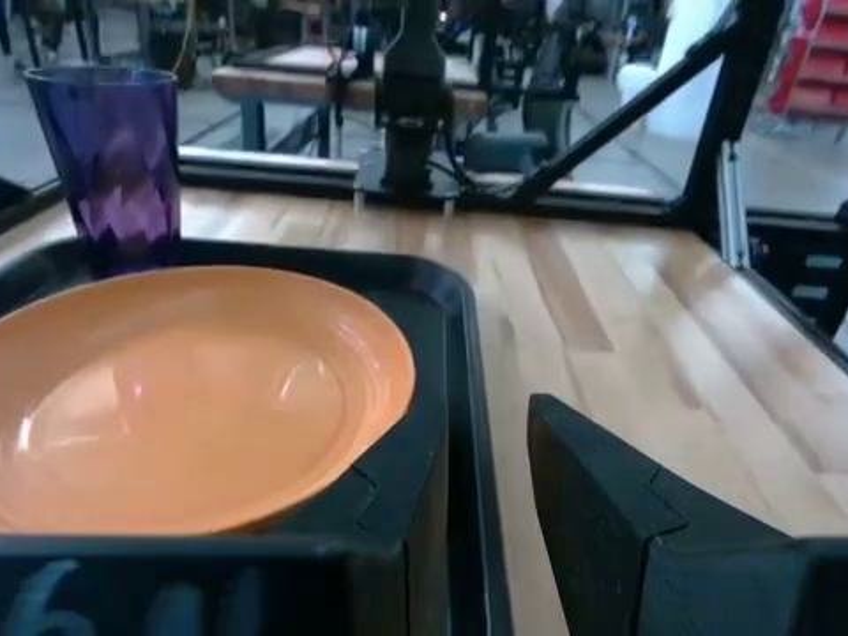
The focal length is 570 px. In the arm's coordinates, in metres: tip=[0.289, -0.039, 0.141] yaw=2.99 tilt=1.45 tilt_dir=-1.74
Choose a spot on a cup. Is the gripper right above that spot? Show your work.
Cup: at (108, 149)
Spot straight below the gripper: below the picture
Error right in the picture ~ -0.235 m
Error up in the picture ~ 0.307 m
Picture right, in the arm's axes = (cos(yaw), sin(yaw)) = (cos(2.99), sin(2.99)) = (-0.989, 0.151)
Picture up, in the arm's axes = (-sin(yaw), cos(yaw)) = (-0.151, -0.989)
Move = error right * picture right + error up * picture up = -0.235 * (-0.989, 0.151) + 0.307 * (-0.151, -0.989) = (0.186, -0.339) m
Target = tip + move = (0.289, -0.039) + (0.186, -0.339) = (0.475, -0.378) m
Distance to move = sqrt(0.186**2 + (-0.339)**2) = 0.387 m
Lined up (within 0.02 m)? 0.387 >= 0.02, so no
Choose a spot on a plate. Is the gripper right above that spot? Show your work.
Plate: at (140, 416)
Spot straight below the gripper: below the picture
Error right in the picture ~ -0.168 m
Error up in the picture ~ 0.174 m
Picture right, in the arm's axes = (cos(yaw), sin(yaw)) = (cos(2.99), sin(2.99)) = (-0.989, 0.151)
Picture up, in the arm's axes = (-sin(yaw), cos(yaw)) = (-0.151, -0.989)
Move = error right * picture right + error up * picture up = -0.168 * (-0.989, 0.151) + 0.174 * (-0.151, -0.989) = (0.140, -0.197) m
Target = tip + move = (0.289, -0.039) + (0.140, -0.197) = (0.429, -0.236) m
Distance to move = sqrt(0.140**2 + (-0.197)**2) = 0.242 m
Lined up (within 0.02 m)? 0.242 >= 0.02, so no
